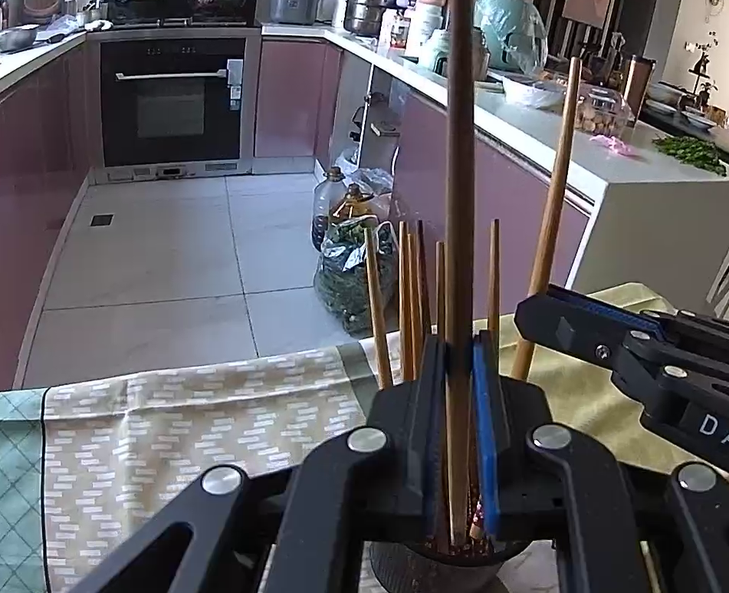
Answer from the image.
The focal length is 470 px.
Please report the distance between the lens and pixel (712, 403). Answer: 9.3 centimetres
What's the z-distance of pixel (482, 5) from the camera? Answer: 145.0 centimetres
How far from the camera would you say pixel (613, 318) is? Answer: 15.2 centimetres
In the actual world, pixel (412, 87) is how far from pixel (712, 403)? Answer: 138.0 centimetres
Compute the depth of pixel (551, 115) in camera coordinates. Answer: 99.7 centimetres
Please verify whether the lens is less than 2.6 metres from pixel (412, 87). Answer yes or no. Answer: yes
